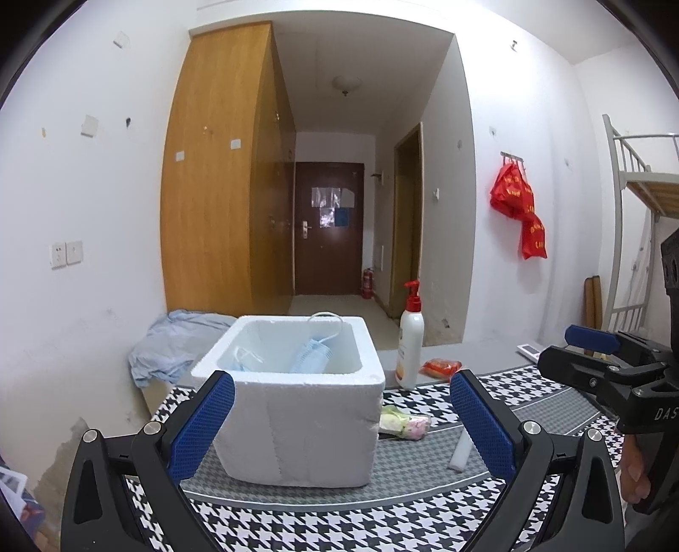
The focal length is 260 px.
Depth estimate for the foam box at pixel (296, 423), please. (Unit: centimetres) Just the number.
21.8
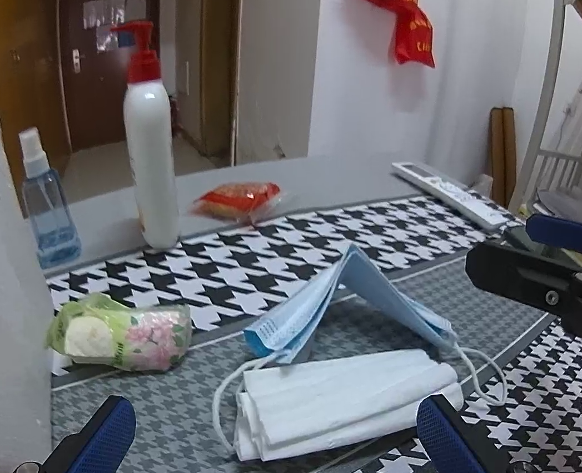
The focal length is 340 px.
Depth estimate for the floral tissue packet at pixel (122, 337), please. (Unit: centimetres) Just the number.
17.4
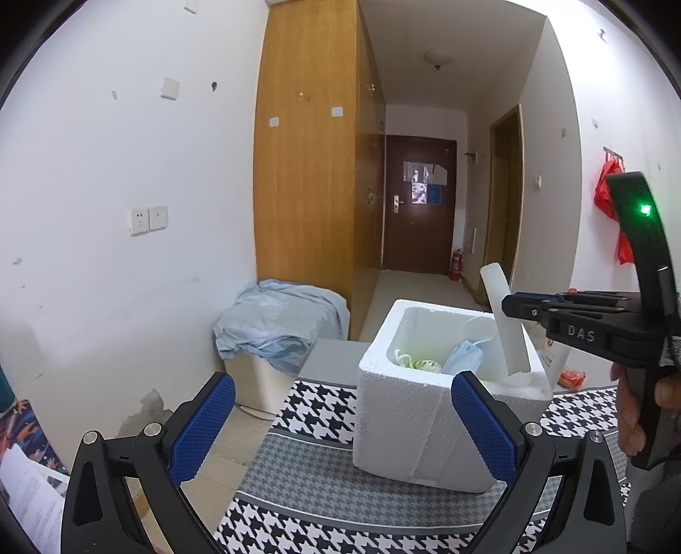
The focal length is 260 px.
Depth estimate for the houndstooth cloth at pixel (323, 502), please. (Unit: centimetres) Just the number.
22.5
